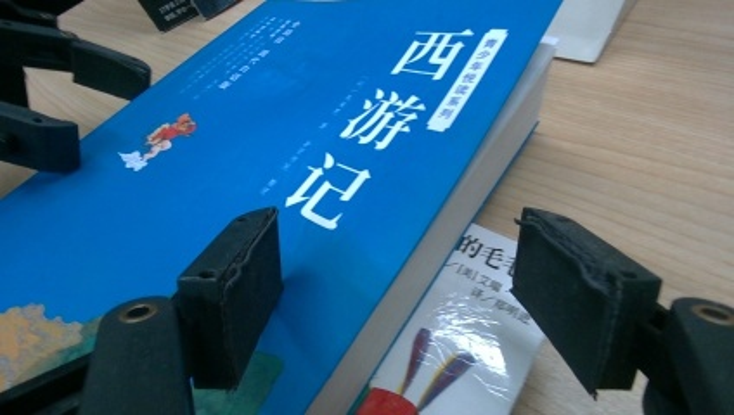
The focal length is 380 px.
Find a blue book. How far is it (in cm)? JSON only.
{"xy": [286, 130], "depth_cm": 13.4}
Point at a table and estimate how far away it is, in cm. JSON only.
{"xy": [641, 147], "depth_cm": 15.7}
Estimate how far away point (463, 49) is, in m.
0.14
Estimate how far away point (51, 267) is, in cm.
12.3
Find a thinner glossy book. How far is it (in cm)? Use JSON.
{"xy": [459, 344], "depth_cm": 11.8}
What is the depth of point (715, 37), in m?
0.18
